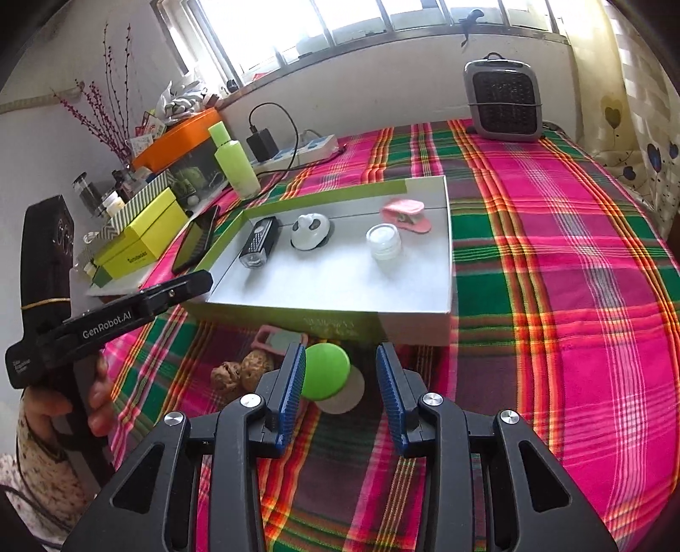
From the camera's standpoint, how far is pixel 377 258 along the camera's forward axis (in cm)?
21.1

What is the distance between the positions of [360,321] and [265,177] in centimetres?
45.3

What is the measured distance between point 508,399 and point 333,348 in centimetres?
10.1

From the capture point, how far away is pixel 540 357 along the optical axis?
0.371 feet

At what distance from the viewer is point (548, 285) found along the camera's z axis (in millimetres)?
138

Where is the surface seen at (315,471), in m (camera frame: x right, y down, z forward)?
(-0.013, 0.104, 0.119)

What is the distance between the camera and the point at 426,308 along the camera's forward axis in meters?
0.165

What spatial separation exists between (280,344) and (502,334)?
0.455 ft

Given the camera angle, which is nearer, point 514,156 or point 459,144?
point 514,156

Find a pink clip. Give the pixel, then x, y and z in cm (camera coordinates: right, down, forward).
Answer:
(276,339), at (-4.0, 3.5, 16.5)

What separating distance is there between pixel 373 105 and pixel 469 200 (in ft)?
1.453

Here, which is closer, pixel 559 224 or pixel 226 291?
pixel 559 224

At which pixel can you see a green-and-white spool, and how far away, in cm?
(330,380), 12.3 cm

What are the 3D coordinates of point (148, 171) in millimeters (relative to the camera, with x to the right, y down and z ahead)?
(-522, -313, 528)

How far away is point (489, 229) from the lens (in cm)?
19.2

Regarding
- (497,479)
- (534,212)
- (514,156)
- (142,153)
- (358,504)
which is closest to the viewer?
(497,479)

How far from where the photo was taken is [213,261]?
268 millimetres

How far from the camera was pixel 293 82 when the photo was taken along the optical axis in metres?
0.498

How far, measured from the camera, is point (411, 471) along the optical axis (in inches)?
4.08
